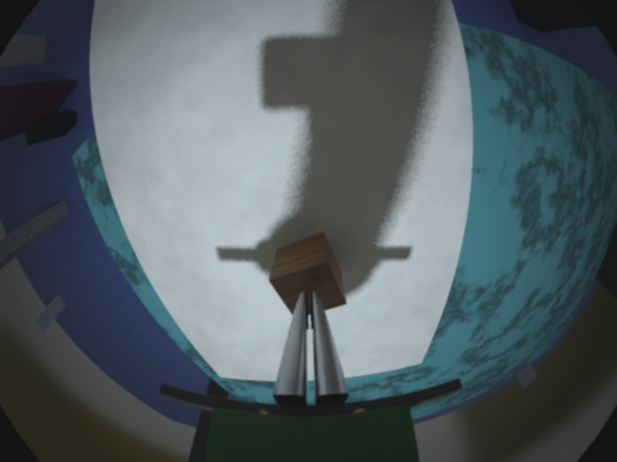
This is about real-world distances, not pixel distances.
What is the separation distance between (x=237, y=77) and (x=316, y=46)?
0.051 meters

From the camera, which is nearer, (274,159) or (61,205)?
(274,159)

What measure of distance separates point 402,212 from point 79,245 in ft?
5.804

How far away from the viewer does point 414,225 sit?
0.149m

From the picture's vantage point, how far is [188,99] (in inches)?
4.36

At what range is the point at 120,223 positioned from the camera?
15.3 centimetres

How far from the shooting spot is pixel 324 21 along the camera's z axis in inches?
3.52

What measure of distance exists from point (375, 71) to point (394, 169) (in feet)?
0.212

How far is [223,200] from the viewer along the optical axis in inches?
5.62

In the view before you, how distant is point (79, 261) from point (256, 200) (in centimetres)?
182.6

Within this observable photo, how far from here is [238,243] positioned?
0.158 m

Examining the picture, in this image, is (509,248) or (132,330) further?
(132,330)

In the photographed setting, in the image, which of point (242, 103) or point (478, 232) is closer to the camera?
point (242, 103)

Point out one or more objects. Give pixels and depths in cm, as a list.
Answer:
- cube (308, 272): 12.3 cm

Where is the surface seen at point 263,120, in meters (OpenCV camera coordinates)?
(-0.027, -0.067, 0.120)

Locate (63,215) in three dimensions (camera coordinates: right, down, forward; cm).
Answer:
(-148.5, -9.6, 72.8)

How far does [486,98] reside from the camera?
103mm

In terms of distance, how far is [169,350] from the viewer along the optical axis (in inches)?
51.72
